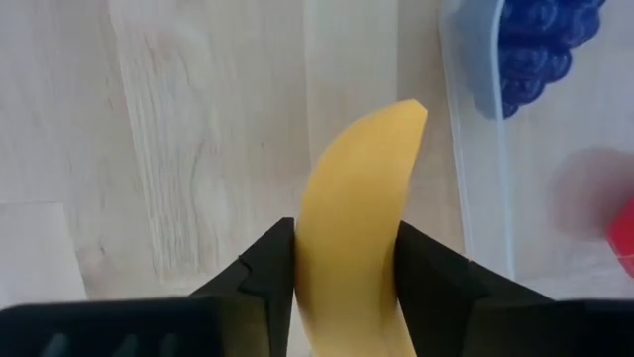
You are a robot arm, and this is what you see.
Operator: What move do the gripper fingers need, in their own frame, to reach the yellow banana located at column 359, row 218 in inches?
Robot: Should be 0.0 in right, 0.6 in up and 0.7 in back.
